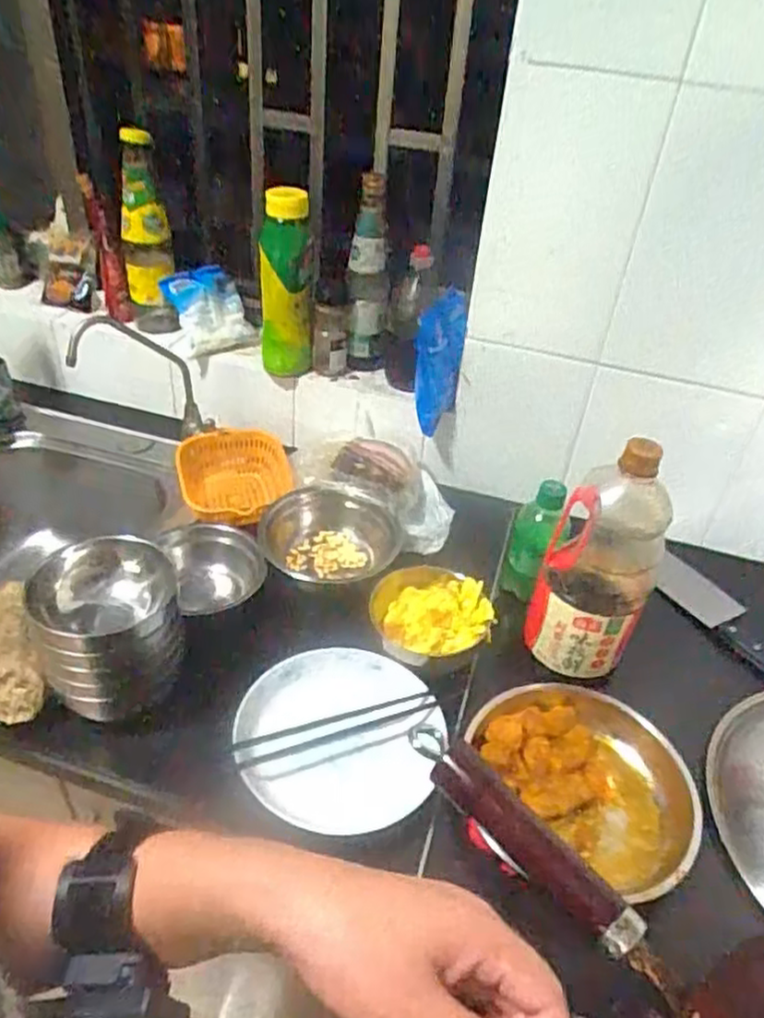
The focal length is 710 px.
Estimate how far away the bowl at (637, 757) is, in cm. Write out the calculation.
Opposite edges: (505, 690), (688, 875)
True size ≈ 24.0 cm
Size in the image = √((688 − 505)² + (875 − 690)²) = 260 px
Distance from the camera = focal length × true size ÷ size in the image = 710 × 24.0 ÷ 260 = 65.5 cm
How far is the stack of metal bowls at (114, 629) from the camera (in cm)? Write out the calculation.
Opposite edges: (103, 536), (103, 723)
True size ≈ 17.3 cm
Size in the image = 723 − 536 = 187 px
Distance from the camera = focal length × true size ÷ size in the image = 710 × 17.3 ÷ 187 = 65.7 cm
